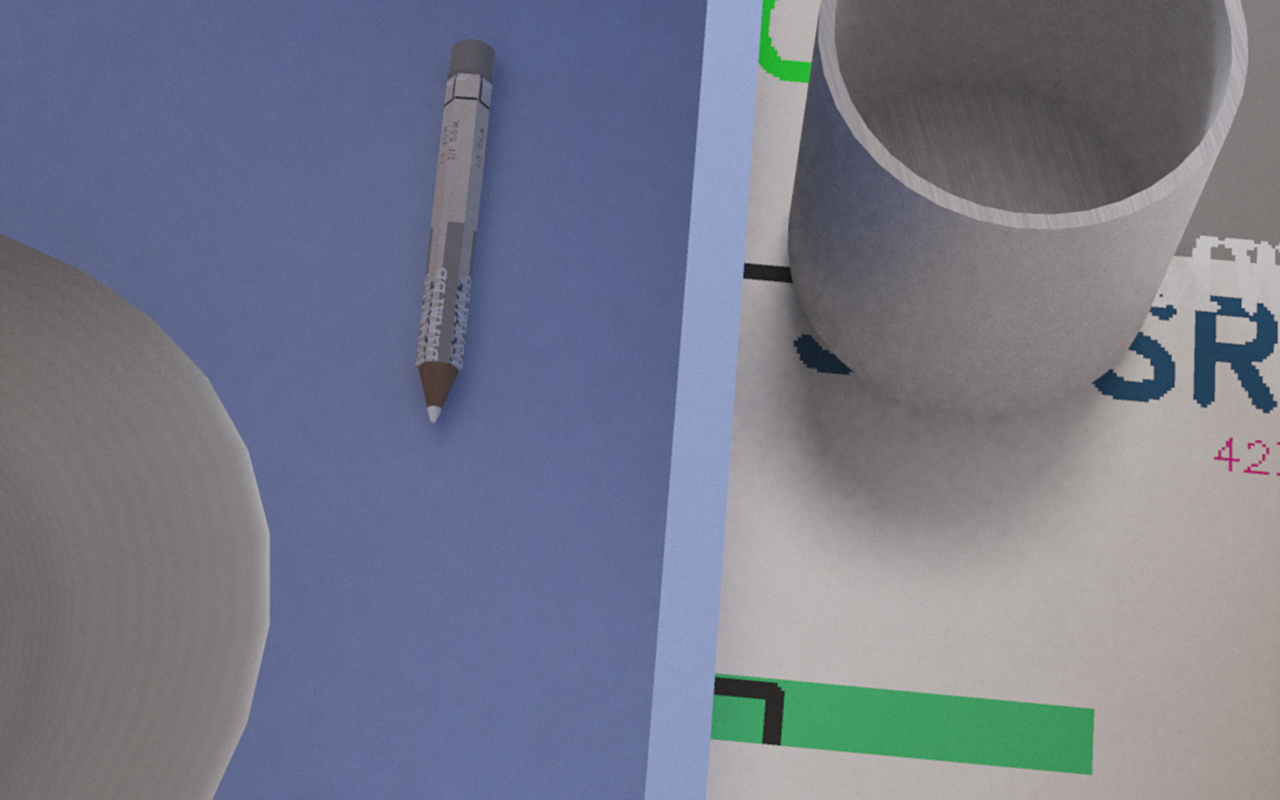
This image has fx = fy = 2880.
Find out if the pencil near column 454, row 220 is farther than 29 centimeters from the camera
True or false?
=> True.
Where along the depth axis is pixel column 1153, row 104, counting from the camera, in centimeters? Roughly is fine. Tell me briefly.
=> Maybe 60 centimeters.
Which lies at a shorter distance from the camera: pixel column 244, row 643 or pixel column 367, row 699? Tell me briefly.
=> Pixel column 244, row 643, it seems.
